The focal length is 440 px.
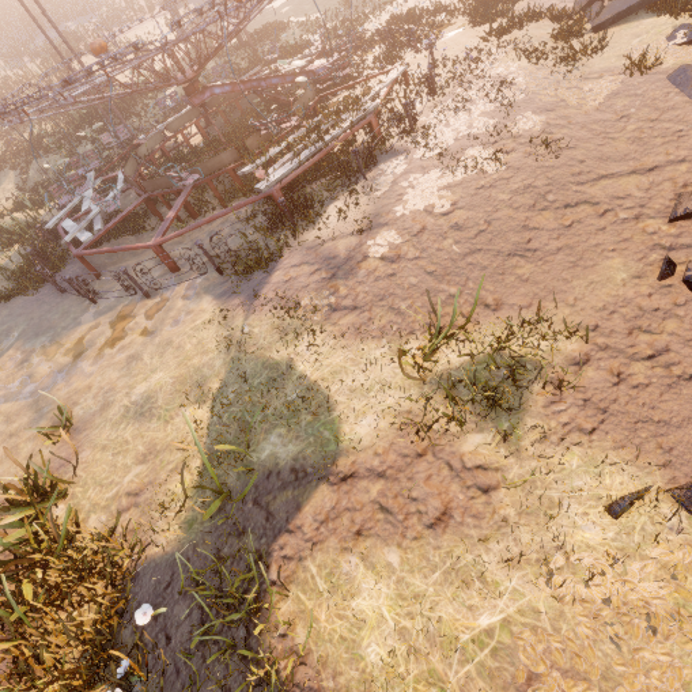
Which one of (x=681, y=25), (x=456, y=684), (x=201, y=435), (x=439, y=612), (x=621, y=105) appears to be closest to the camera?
(x=456, y=684)

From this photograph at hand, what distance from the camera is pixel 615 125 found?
27.0 feet

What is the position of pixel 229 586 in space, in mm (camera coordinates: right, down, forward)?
(-1241, 2547, 4764)

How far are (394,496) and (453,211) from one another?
17.2ft

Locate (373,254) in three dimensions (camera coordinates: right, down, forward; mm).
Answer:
(498, -1674, 7858)

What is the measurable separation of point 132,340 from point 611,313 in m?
8.93

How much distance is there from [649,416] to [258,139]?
35.8ft

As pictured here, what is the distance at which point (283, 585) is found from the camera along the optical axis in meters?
4.42

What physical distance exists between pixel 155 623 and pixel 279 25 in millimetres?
26610

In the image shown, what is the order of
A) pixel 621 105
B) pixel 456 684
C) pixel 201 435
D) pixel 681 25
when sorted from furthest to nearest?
pixel 681 25 > pixel 621 105 > pixel 201 435 > pixel 456 684

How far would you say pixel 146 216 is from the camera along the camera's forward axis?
48.9 feet

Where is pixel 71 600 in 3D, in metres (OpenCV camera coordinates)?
(-3.40, 3.14, 5.59)

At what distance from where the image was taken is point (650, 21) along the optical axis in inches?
409

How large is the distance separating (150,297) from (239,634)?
7.89m

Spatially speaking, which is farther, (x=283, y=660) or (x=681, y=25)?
(x=681, y=25)

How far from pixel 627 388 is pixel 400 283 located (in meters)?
3.55

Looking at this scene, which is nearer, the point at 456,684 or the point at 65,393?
the point at 456,684

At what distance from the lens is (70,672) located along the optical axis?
4728mm

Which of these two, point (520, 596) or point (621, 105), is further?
point (621, 105)

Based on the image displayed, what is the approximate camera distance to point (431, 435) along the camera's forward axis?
17.9 ft

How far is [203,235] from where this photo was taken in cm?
1137

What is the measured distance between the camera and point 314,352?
6799 mm

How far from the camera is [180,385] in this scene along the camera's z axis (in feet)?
25.0
